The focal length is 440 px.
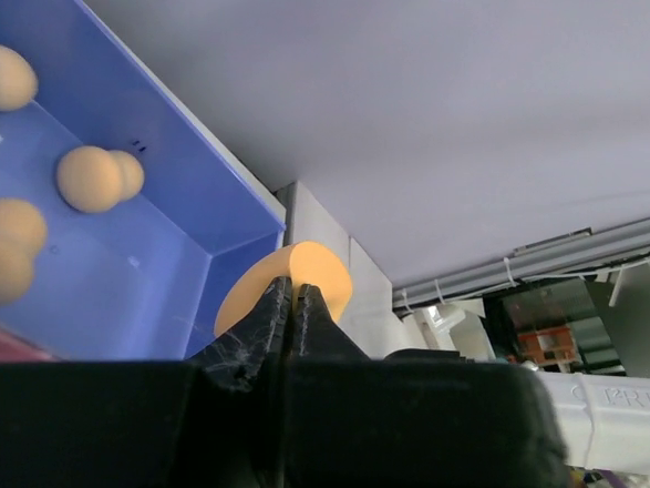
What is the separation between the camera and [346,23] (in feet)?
1.283

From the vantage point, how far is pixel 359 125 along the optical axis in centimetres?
47.9

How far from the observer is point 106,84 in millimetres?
249

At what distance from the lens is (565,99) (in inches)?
17.76

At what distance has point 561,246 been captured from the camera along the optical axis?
61.9 cm

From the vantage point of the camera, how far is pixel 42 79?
0.248 m

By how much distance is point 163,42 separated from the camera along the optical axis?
0.400 m

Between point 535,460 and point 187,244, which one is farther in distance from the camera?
point 187,244

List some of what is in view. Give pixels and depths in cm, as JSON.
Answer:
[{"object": "peach sponge", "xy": [311, 267], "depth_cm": 15.2}]

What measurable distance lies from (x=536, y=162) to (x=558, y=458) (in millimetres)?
551

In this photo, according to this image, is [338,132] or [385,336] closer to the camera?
[338,132]

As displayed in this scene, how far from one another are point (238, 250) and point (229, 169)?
0.249 feet

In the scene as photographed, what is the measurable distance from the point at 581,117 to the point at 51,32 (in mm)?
486

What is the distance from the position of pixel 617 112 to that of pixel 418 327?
17.74 inches

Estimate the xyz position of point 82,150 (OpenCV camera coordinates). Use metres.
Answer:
(-0.139, -0.054, 0.244)

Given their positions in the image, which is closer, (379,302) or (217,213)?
(217,213)

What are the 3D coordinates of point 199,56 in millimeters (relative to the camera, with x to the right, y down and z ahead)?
(-120, -180, 412)

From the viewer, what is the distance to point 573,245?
0.615 metres
